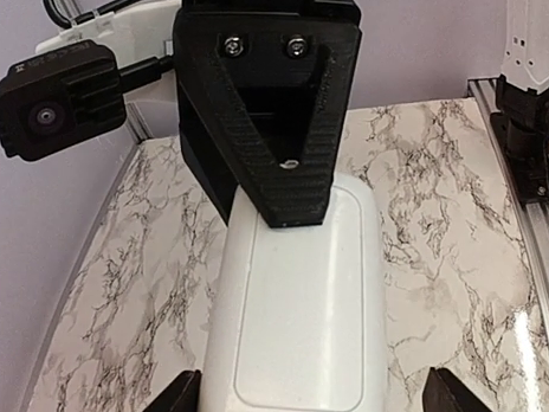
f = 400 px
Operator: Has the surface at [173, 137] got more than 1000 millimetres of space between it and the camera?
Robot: no
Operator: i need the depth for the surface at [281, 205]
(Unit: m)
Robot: 0.101 metres
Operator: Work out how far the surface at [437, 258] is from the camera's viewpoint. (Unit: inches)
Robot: 18.6 inches
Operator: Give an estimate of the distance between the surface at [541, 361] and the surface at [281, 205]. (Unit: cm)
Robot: 41.2 centimetres
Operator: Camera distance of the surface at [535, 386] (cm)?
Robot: 33.0 centimetres
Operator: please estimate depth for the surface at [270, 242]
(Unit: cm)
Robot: 10.0 centimetres
